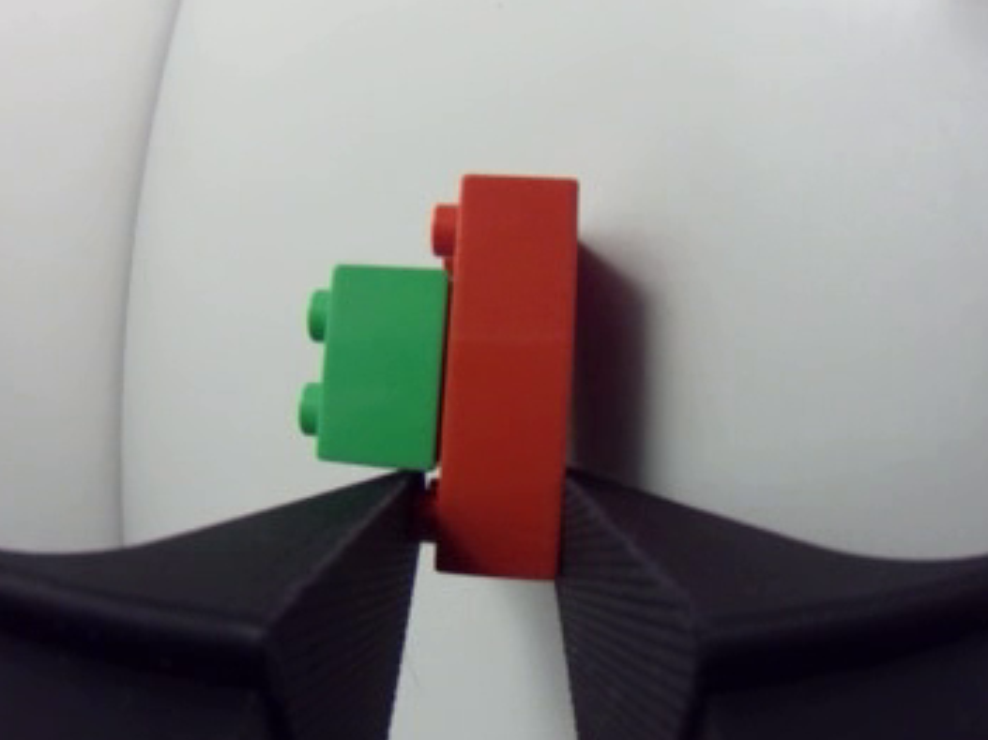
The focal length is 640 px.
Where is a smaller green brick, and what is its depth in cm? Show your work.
Location: (370, 412)
Edges: (364, 462), (380, 269)
Size in pixels = √((380 - 364)² + (462 - 269)²) = 194 px
True size ≈ 3.5 cm
Distance = focal length × true size / size in pixels = 640 × 3.5 / 194 = 11.5 cm
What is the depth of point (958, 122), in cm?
7.0
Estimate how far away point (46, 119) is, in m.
0.537
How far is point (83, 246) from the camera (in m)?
0.578
